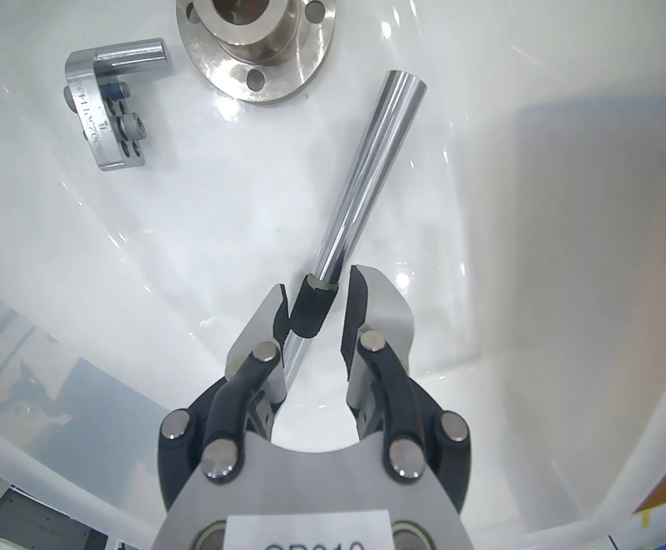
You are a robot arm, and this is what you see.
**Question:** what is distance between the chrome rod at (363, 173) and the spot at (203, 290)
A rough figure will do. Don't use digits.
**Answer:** twelve centimetres

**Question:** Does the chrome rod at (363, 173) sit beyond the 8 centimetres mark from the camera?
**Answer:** yes

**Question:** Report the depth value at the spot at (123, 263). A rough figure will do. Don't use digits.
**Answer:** fifteen centimetres

